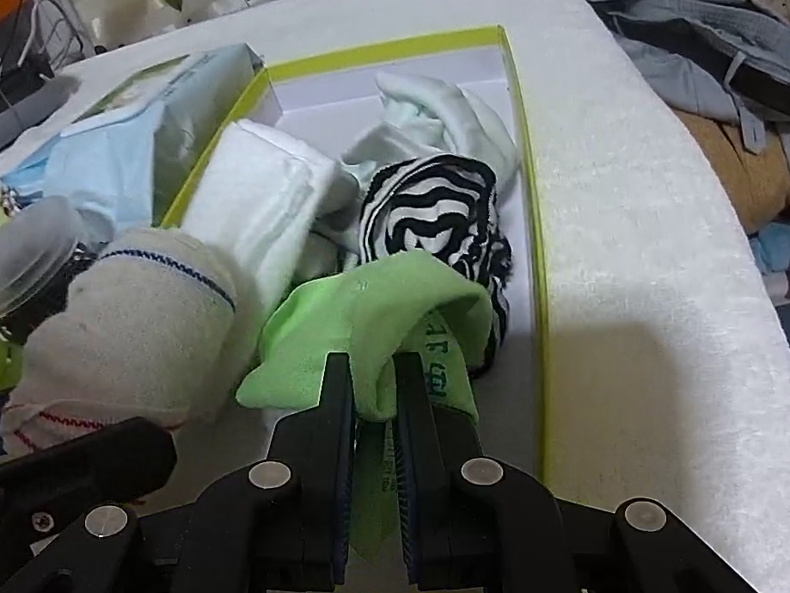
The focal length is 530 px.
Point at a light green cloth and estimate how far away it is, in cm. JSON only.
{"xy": [401, 302], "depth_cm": 12.1}
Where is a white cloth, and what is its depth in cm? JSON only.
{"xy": [677, 395], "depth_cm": 13.7}
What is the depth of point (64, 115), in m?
0.51
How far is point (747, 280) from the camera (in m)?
0.16
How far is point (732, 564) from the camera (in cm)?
9.5
